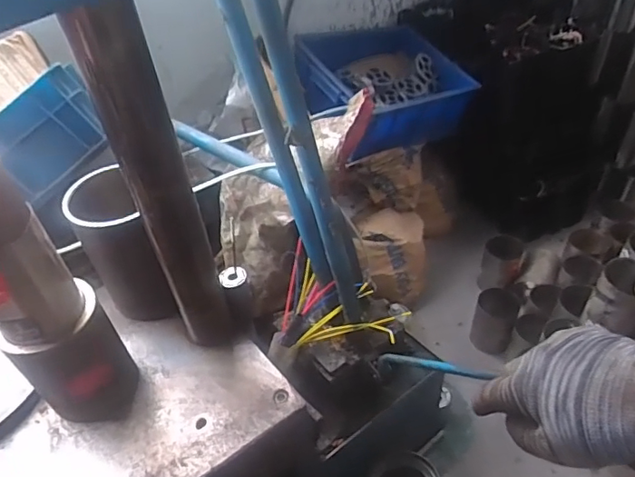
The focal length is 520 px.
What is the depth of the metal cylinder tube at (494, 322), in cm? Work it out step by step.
Endpoints: (503, 287), (484, 354)
True span: about 15.9 cm
Span in pixels = sqrt((503 - 484)^2 + (354 - 287)^2) = 70 px
Depth = focal length * true span / span in pixels = 520 * 15.9 / 70 = 118.1 cm
